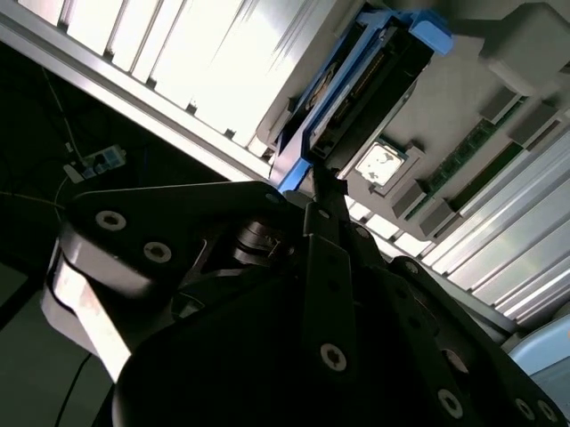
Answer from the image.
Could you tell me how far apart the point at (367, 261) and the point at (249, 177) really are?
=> Approx. 9.7 inches.
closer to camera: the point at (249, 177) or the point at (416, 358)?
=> The point at (416, 358).
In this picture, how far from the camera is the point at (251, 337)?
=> Approx. 2.8 inches.
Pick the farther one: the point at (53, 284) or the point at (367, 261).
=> The point at (367, 261).
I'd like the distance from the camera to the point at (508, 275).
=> Approx. 15.2 inches.
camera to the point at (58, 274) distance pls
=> Approx. 3.1 inches.
